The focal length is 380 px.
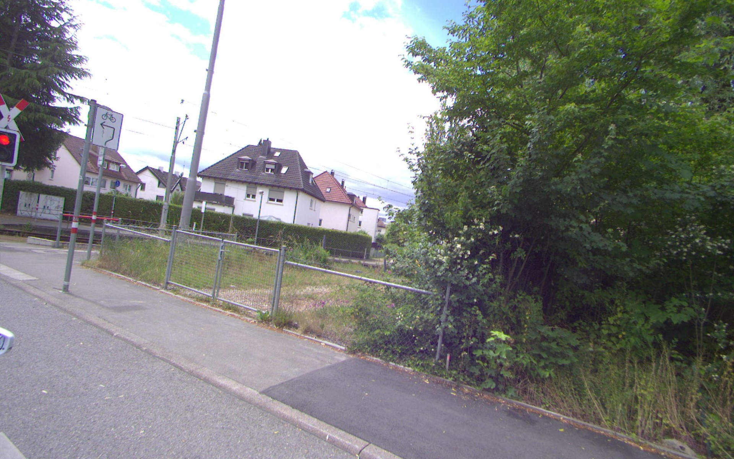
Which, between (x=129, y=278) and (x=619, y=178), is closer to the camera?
(x=619, y=178)

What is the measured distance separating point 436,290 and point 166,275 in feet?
21.2

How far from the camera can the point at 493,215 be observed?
4474 mm

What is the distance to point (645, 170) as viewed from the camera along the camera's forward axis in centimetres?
461

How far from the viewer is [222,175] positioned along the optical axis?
41245 millimetres

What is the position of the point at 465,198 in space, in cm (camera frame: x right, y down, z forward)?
(118, -49, 461)

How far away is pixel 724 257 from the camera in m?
4.22

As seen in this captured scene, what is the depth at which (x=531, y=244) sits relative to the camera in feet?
16.1

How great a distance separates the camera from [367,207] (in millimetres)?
76108

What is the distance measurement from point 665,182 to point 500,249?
198 centimetres

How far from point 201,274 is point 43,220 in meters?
19.5

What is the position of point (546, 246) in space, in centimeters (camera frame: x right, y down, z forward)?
(231, 8, 490)

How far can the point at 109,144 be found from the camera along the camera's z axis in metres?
6.45

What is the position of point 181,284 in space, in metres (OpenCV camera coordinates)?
(-3.79, 0.87, 7.63)

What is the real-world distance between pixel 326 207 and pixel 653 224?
169 ft

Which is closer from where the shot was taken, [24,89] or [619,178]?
[619,178]

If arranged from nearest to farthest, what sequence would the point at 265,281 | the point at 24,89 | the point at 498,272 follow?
the point at 498,272 → the point at 265,281 → the point at 24,89

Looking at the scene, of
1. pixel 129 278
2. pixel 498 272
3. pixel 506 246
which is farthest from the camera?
pixel 129 278

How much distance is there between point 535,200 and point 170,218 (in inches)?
1052

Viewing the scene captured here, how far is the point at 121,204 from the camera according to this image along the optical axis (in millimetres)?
24270

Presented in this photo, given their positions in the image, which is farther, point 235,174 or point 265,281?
point 235,174

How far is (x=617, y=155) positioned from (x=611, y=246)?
88 centimetres

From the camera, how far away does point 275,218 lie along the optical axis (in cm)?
3355
